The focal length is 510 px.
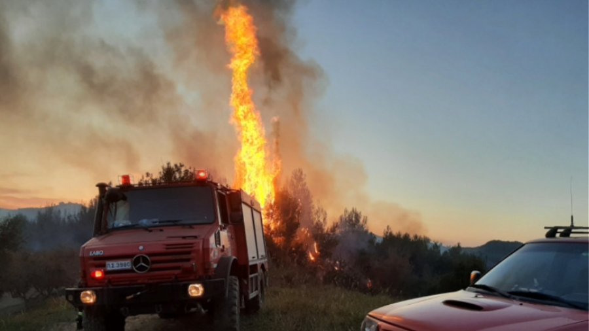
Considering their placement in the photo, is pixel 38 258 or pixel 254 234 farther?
pixel 38 258

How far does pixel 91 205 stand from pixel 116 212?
32.6m

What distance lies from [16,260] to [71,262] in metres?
4.13

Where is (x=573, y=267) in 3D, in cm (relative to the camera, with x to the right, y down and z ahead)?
(226, 82, 412)

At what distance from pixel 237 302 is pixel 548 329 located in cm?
587

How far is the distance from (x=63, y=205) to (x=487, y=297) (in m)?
50.8

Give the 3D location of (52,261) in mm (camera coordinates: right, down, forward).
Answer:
(-17106, 6810, 35906)

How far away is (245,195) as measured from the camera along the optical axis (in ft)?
35.0

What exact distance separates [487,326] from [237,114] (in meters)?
27.4

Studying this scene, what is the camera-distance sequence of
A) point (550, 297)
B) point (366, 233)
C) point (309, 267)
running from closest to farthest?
point (550, 297) < point (309, 267) < point (366, 233)

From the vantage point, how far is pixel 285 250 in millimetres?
34719

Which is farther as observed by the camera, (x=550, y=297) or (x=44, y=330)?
(x=44, y=330)

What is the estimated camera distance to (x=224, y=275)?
25.9 feet

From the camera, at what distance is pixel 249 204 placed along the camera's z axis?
11.2 metres

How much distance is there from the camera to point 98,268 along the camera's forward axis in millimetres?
7785

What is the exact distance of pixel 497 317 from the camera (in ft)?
11.3

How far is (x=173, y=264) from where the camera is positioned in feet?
25.5

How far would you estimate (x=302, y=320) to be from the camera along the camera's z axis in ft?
33.4

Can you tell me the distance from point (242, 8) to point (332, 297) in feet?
70.2

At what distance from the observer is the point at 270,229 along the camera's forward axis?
119 ft

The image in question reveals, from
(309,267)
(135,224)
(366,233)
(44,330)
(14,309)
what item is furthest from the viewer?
(366,233)

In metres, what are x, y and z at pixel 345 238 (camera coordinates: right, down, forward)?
(4.61, 6.63, 46.22)

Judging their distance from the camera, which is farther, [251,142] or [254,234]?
[251,142]
